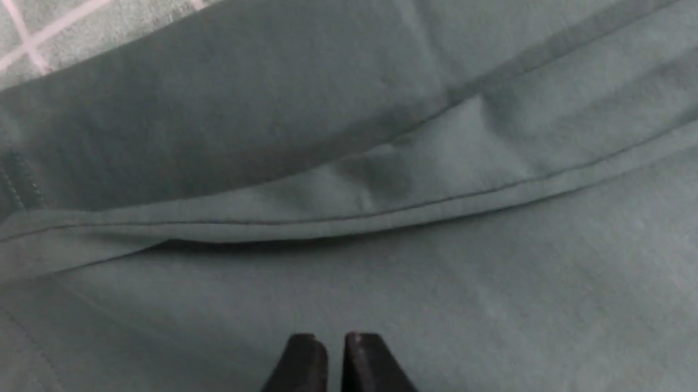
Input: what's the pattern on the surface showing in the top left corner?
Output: Pale pinkish lines crossing on grey-green.
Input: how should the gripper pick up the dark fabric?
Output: Pinch a raised fold gently, then lift slowly.
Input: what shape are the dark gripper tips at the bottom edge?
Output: They look like two small wedges with a narrow vertical gap between them.
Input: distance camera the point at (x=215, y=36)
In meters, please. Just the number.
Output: 0.181
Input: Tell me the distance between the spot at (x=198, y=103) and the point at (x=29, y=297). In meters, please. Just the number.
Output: 0.079
